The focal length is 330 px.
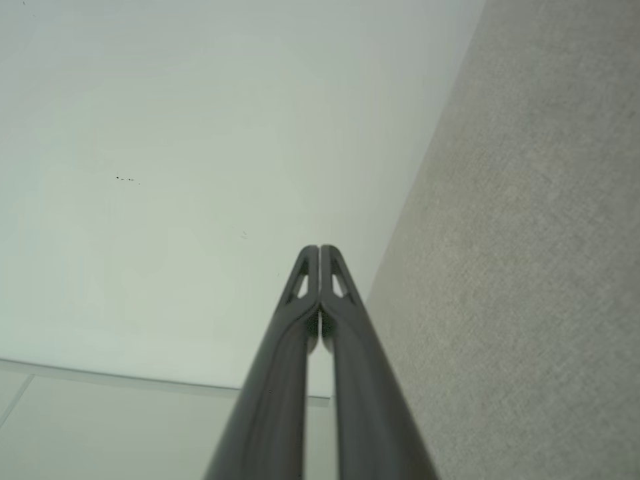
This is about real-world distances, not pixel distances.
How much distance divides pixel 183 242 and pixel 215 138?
0.733 feet

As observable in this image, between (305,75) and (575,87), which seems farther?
(305,75)

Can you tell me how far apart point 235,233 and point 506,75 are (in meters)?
0.496

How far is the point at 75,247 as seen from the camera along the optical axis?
639 millimetres

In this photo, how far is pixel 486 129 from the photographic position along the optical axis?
311 millimetres

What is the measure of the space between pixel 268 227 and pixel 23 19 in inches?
18.78

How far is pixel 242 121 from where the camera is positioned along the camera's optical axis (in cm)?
53.5

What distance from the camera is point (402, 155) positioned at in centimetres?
58.2

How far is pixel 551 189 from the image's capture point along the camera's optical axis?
8.70 inches

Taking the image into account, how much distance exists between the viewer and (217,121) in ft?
1.736

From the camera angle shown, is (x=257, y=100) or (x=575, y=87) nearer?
(x=575, y=87)

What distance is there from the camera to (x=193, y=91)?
19.80 inches

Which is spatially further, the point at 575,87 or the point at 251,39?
the point at 251,39

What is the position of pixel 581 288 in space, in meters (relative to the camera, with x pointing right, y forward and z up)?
(0.155, 0.193, -0.029)

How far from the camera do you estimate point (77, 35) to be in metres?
0.449

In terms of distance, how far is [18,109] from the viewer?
49.8 cm

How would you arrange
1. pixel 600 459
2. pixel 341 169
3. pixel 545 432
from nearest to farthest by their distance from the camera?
pixel 600 459
pixel 545 432
pixel 341 169

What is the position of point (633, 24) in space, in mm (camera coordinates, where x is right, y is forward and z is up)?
(174, 171, 120)

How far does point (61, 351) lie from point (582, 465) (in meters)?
1.023

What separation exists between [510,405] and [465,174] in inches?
8.46

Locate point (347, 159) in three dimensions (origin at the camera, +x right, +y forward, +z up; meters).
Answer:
(0.047, 0.584, 0.146)

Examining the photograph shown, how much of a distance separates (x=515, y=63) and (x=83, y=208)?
0.698m

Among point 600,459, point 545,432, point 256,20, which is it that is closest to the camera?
point 600,459
